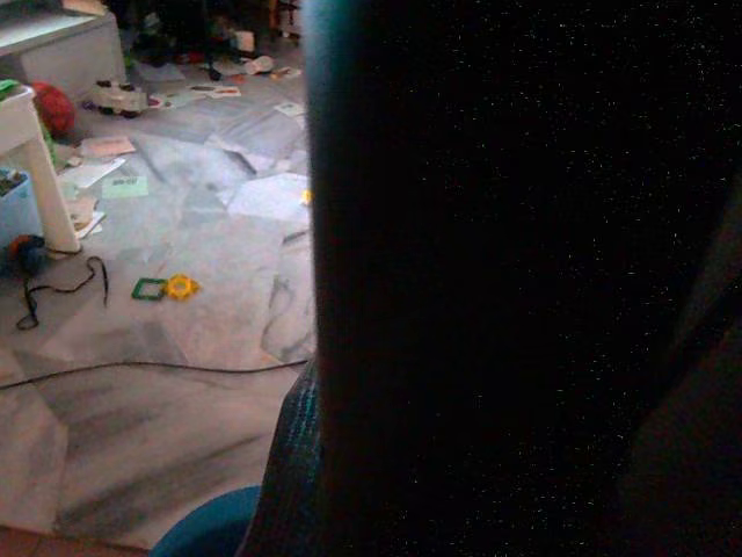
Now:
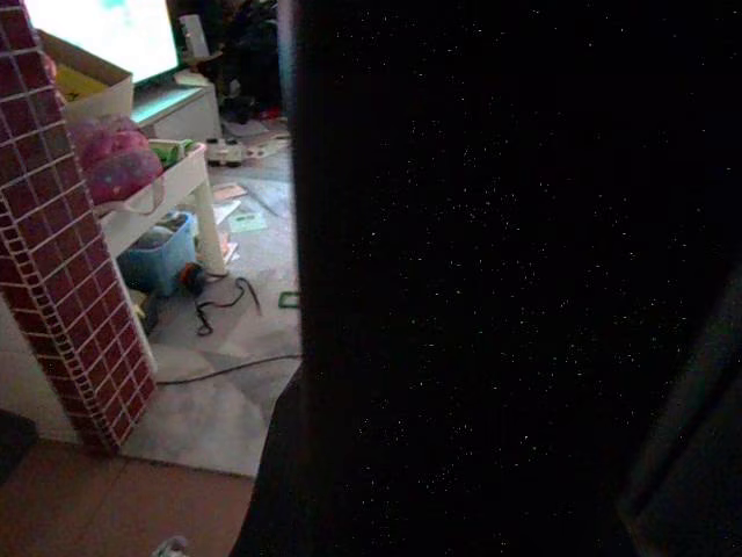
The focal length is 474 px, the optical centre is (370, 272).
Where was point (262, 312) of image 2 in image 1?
[109, 303]
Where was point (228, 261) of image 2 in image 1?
[86, 235]
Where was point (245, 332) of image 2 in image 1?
[79, 328]
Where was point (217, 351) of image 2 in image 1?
[36, 350]
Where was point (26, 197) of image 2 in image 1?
out of view
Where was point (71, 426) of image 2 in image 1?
out of view
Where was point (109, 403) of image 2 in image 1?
out of view
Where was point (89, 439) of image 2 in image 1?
out of view
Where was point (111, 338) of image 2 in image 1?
out of view
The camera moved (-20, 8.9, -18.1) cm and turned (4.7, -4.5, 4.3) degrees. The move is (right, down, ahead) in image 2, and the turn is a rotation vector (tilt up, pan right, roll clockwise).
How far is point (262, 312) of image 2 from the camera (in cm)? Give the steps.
In image 1: (109, 303)
Lens distortion: small
Without the rotation = (109, 303) rotated by (-4.7, 4.5, -4.3) degrees = (158, 358)
Shift in x = 158 - 262 = -104 px
Pixels from centre = 158 - 370 = -212 px
Depth = (focal length * move right - pixels from centre * move ahead) / shift = (474 * (-20) - (-212) * (-18.1)) / (-104) = (-9480 - 3837.2) / (-104) = -13317.2 / (-104) = 128.1 cm
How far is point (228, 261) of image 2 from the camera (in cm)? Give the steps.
In image 1: (86, 235)
Lens distortion: small
Without the rotation = (86, 235) rotated by (-4.7, 4.5, -4.3) degrees = (134, 294)
Shift in x = 134 - 228 = -94 px
Pixels from centre = 134 - 370 = -236 px
Depth = (focal length * move right - pixels from centre * move ahead) / shift = (474 * (-20) - (-236) * (-18.1)) / (-94) = (-9480 - 4271.6) / (-94) = -13751.6 / (-94) = 146.3 cm
